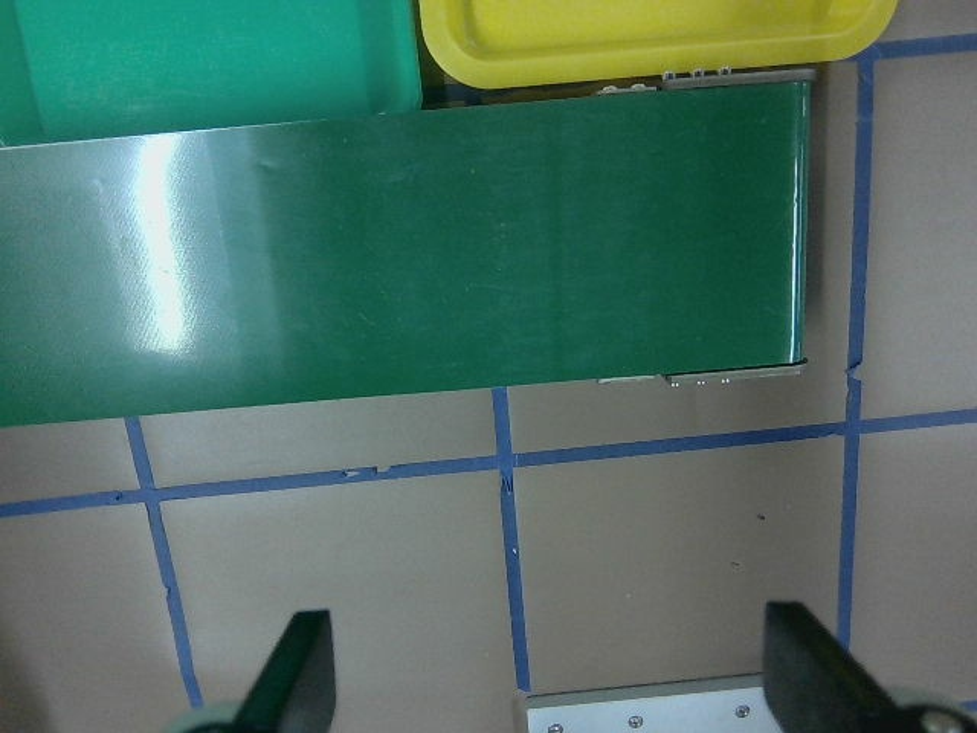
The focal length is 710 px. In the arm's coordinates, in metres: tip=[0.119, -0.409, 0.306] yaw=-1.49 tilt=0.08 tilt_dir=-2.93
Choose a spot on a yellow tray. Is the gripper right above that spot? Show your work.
Yellow tray: at (493, 45)
Spot straight below the gripper: (508, 385)
Error right in the image ≈ -0.003 m
Error up in the image ≈ 0.194 m
Image right, in the arm's axes = (cos(yaw), sin(yaw)) = (cos(-1.49), sin(-1.49)) = (0.081, -0.997)
Image up, in the arm's axes = (-sin(yaw), cos(yaw)) = (0.997, 0.081)
Move = error right * image right + error up * image up = -0.003 * (0.081, -0.997) + 0.194 * (0.997, 0.081) = (0.193, 0.019) m
Goal = tip + move = (0.119, -0.409) + (0.193, 0.019) = (0.312, -0.390) m
Distance to move = sqrt(0.193^2 + 0.019^2) = 0.194 m
Lined up (within 0.02 m)? 0.194 >= 0.02, so no
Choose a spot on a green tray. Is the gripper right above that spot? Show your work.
Green tray: at (89, 67)
Spot straight below the gripper: (508, 385)
Error right in the image ≈ -0.242 m
Error up in the image ≈ 0.187 m
Image right, in the arm's axes = (cos(yaw), sin(yaw)) = (cos(-1.49), sin(-1.49)) = (0.081, -0.997)
Image up, in the arm's axes = (-sin(yaw), cos(yaw)) = (0.997, 0.081)
Move = error right * image right + error up * image up = -0.242 * (0.081, -0.997) + 0.187 * (0.997, 0.081) = (0.167, 0.256) m
Goal = tip + move = (0.119, -0.409) + (0.167, 0.256) = (0.286, -0.153) m
Distance to move = sqrt(0.167^2 + 0.256^2) = 0.306 m
Lined up (within 0.02 m)? 0.306 >= 0.02, so no
